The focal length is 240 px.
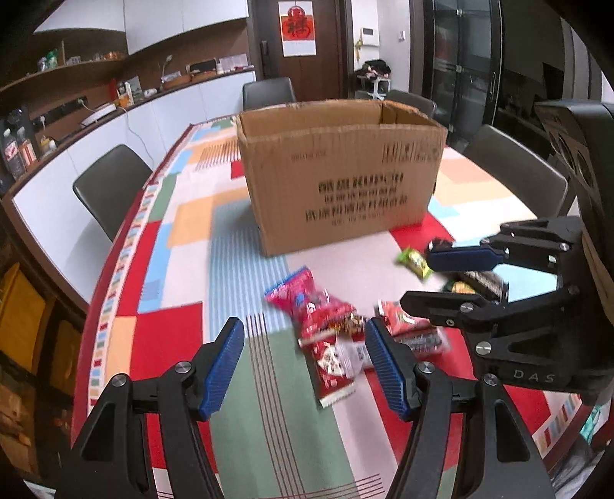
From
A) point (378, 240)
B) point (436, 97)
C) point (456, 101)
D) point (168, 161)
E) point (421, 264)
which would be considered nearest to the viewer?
point (421, 264)

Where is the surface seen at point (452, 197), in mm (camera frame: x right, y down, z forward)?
(277, -120, 369)

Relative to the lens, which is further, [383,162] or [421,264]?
[421,264]

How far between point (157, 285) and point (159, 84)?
223.4 cm

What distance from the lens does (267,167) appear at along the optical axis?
0.199 metres

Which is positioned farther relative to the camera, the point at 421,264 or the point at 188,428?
the point at 421,264

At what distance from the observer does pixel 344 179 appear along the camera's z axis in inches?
8.98

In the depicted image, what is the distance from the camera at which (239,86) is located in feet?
4.801

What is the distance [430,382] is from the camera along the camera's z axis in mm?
62

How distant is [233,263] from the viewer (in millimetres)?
289

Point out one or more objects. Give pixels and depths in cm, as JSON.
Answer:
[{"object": "small green packet", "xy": [414, 261], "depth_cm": 25.5}, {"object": "open cardboard box", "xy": [337, 180], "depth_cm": 22.8}, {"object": "patchwork tablecloth", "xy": [184, 276], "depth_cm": 27.9}, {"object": "red-and-white packet", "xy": [334, 364], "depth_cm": 18.0}, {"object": "red bag", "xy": [310, 303], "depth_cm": 21.3}]

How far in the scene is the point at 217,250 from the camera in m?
0.308

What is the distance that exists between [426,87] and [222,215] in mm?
2027

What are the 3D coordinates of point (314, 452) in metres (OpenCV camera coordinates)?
(0.008, 0.154, 0.145)

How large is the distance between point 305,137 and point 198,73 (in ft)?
6.797

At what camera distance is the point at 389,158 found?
0.720 ft

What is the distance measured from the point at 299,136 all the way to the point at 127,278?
0.308 metres

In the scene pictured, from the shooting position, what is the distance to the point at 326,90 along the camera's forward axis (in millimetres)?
2028
